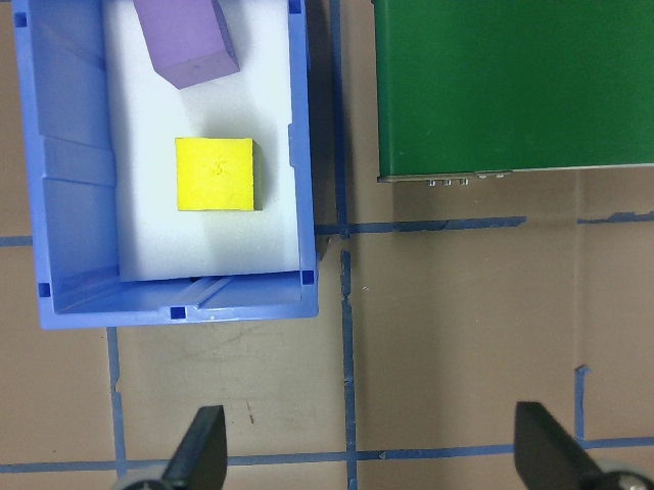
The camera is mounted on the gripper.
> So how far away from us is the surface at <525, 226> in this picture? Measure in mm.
480 mm
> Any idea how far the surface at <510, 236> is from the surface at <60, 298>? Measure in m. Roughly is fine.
0.41 m
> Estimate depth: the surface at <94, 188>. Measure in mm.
407 mm
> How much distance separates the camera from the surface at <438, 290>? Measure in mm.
485 mm
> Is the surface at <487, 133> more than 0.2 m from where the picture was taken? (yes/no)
yes
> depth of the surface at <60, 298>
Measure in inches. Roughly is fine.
14 in
